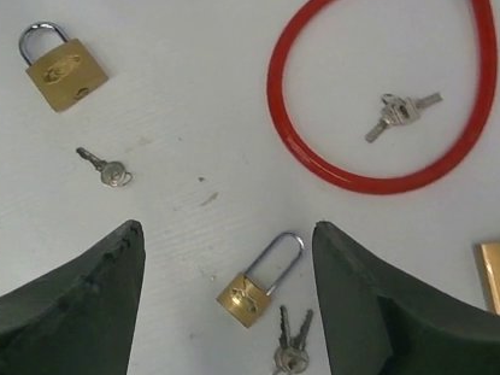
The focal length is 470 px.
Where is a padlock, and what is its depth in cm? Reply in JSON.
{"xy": [68, 72], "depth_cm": 35.7}
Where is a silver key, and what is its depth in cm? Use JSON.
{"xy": [113, 171], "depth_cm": 35.3}
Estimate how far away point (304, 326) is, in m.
0.328
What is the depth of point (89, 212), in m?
0.348
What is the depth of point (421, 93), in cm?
36.6
